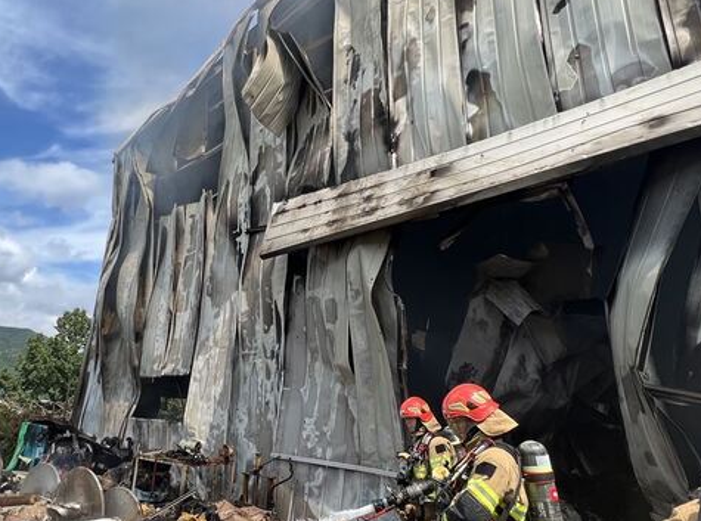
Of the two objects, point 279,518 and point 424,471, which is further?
point 279,518

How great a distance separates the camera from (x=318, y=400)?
6.99 meters

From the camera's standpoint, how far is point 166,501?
793 cm

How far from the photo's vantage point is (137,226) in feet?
42.6

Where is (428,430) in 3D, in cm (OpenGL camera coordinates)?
(77, -170, -562)

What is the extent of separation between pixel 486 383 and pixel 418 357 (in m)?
1.10

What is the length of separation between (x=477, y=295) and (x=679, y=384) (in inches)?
104

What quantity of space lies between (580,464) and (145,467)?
19.9 ft

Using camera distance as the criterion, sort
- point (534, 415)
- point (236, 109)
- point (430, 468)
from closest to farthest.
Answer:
point (430, 468) < point (534, 415) < point (236, 109)

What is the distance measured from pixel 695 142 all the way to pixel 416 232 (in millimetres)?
3029

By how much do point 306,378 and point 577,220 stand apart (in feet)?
12.3

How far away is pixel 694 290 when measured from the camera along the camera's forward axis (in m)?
4.10

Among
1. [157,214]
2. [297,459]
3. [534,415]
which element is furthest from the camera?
[157,214]

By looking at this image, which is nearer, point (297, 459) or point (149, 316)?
point (297, 459)

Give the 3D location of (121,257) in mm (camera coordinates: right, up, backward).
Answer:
(-5479, 73, -13097)

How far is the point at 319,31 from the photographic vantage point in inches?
309

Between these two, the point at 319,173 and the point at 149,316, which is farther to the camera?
the point at 149,316

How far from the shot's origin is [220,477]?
8633 millimetres

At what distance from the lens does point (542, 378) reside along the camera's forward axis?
5.97 meters

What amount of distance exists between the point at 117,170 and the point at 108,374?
17.4 feet

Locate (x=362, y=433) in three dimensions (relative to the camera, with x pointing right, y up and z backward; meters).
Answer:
(0.13, -1.95, -6.28)

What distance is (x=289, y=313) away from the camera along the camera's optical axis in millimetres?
7747

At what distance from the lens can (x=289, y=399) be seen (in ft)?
24.4
